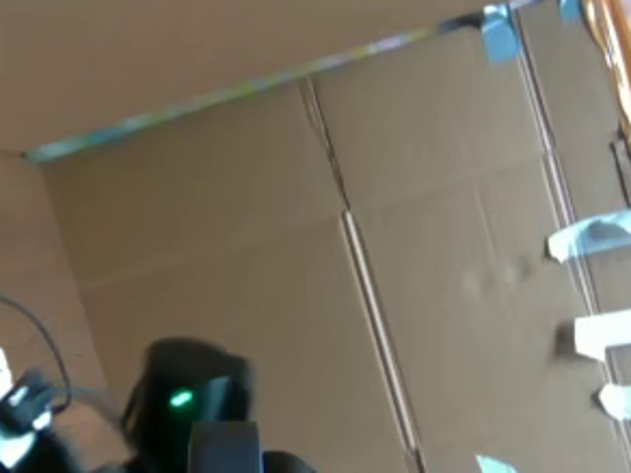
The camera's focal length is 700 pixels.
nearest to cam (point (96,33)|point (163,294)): point (96,33)
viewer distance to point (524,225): 107 cm
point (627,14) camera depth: 107 cm
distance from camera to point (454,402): 107 cm
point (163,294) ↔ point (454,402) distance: 47 cm
